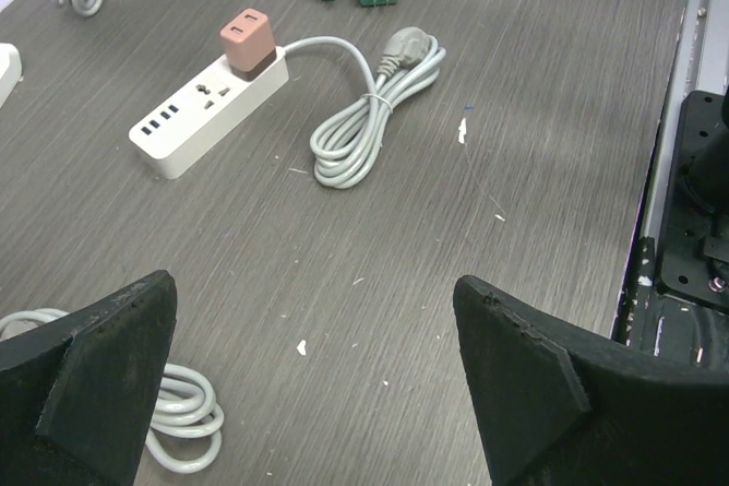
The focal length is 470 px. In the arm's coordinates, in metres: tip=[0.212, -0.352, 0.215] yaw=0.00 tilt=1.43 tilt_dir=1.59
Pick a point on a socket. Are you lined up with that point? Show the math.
Socket: at (184, 126)
Spot straight below the gripper: (344, 406)
Error right in the picture ≈ -0.129 m
Error up in the picture ≈ 0.222 m
Picture right, in the arm's axes = (cos(yaw), sin(yaw)) = (cos(0.00), sin(0.00)) = (1.000, 0.000)
Picture up, in the arm's axes = (-sin(yaw), cos(yaw)) = (0.000, 1.000)
Move = error right × picture right + error up × picture up = -0.129 × (1.000, 0.000) + 0.222 × (0.000, 1.000) = (-0.129, 0.222) m
Target = tip + move = (0.212, -0.352) + (-0.129, 0.222) = (0.083, -0.130) m
Distance to move = √((-0.129)² + 0.222²) = 0.257 m
Lined up (within 0.02 m)? 0.257 ≥ 0.02, so no
